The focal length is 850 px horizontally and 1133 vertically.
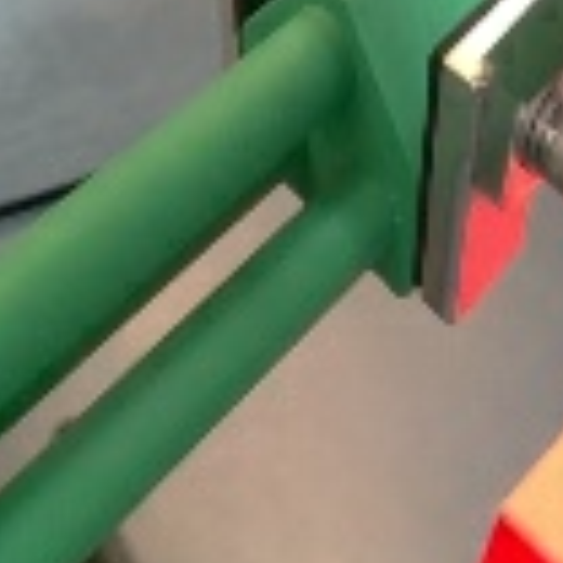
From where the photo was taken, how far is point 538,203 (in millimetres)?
507

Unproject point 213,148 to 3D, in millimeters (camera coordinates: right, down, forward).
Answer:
(-8, -12, 107)

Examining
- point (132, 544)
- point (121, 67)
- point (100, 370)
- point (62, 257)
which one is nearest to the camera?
point (62, 257)

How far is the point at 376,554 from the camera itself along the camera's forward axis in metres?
0.321

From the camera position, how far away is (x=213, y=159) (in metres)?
0.107

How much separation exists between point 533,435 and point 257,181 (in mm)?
297

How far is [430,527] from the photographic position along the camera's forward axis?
1.098ft

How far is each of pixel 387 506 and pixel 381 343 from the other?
0.255 feet

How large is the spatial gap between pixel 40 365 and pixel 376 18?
0.056 m

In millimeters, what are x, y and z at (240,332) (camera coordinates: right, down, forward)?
(-5, 5, 110)

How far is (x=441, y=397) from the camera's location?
0.384 meters

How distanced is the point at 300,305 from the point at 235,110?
0.070 ft

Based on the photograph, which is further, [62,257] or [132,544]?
[132,544]

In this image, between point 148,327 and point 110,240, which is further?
point 148,327

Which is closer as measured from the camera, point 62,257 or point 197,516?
point 62,257

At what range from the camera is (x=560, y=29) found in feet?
0.345

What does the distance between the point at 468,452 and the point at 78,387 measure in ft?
0.547

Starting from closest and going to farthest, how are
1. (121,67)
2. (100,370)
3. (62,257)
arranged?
(62,257), (100,370), (121,67)

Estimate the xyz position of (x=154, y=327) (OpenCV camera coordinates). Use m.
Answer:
(-0.056, 0.016, 0.378)

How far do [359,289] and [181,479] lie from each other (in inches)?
5.32

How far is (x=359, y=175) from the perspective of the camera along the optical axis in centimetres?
12.3

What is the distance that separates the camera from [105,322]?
105mm

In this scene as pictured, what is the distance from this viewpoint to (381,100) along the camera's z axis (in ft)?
0.381
